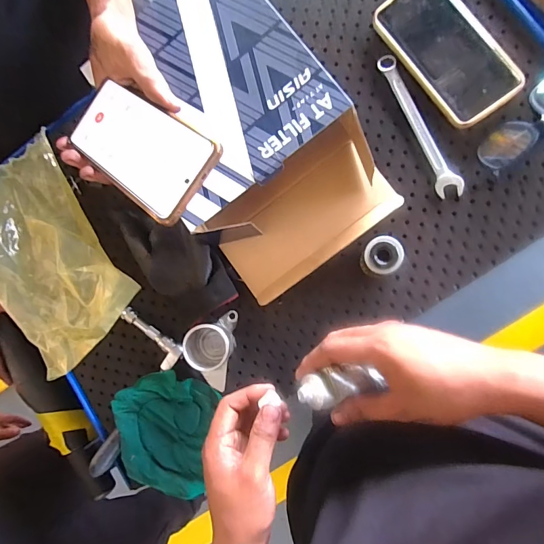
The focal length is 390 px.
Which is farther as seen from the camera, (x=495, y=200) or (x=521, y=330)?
(x=521, y=330)

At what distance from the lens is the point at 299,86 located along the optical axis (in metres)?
0.381

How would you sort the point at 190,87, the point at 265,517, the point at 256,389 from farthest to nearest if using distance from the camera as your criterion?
1. the point at 190,87
2. the point at 256,389
3. the point at 265,517

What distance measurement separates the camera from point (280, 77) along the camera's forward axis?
1.265 ft

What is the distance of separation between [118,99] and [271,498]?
374mm

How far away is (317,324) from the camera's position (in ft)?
1.466

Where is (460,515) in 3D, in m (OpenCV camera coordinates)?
(0.125, 0.162, 0.254)

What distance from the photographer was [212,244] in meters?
0.454

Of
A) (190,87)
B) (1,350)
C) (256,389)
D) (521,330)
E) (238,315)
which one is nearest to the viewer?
(256,389)

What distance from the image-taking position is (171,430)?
17.27 inches

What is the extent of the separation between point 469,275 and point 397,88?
0.220 m

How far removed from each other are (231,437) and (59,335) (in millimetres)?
266

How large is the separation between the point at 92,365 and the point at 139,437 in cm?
11.3

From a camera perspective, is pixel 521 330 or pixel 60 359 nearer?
pixel 60 359

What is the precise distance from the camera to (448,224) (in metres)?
0.432

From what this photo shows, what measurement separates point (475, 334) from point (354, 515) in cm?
163.4

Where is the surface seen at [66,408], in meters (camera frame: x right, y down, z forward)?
(-0.297, 0.198, 0.543)

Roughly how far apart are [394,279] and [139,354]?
1.043ft

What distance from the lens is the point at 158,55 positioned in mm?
411

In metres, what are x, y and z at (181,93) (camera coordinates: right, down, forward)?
(-0.093, -0.181, 0.404)

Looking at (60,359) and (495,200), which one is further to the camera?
(60,359)

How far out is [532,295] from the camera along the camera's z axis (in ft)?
5.286

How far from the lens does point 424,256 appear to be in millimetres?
435
